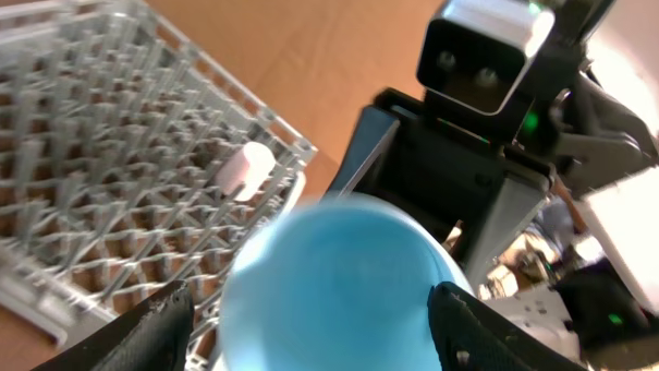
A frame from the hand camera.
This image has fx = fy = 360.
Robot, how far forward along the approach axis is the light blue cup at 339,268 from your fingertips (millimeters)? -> 16
